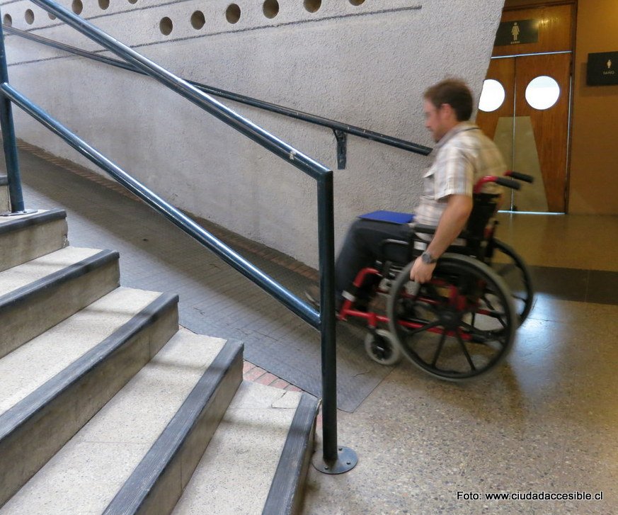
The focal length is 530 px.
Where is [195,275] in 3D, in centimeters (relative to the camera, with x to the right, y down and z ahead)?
(-66, 10, 312)

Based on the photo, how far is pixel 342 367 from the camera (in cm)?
251

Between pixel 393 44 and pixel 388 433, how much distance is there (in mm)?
2170

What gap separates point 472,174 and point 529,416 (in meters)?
0.99

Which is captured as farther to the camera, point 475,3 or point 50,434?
point 475,3

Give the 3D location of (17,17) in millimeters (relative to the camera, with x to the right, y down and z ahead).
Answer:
(-2629, -2163, 4801)

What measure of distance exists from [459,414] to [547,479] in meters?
0.44

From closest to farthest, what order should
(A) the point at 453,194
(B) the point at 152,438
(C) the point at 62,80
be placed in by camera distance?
1. (B) the point at 152,438
2. (A) the point at 453,194
3. (C) the point at 62,80

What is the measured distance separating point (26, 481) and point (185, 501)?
0.40 meters

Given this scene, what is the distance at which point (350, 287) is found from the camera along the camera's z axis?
2580 millimetres

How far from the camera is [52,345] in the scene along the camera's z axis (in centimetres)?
166

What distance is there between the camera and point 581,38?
6508 mm

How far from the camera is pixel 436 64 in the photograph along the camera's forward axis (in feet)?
9.73

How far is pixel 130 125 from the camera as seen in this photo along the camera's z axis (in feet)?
13.9

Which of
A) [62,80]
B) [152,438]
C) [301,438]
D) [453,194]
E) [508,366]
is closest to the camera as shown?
[152,438]

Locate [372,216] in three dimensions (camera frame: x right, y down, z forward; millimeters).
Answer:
(308, -199, 2578)

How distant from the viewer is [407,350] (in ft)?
7.78

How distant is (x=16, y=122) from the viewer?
197 inches

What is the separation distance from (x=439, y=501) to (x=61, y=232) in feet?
6.03

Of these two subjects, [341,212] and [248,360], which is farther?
[341,212]

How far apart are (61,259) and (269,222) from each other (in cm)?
186

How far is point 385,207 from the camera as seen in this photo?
10.9 feet

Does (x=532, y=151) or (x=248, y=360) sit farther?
(x=532, y=151)
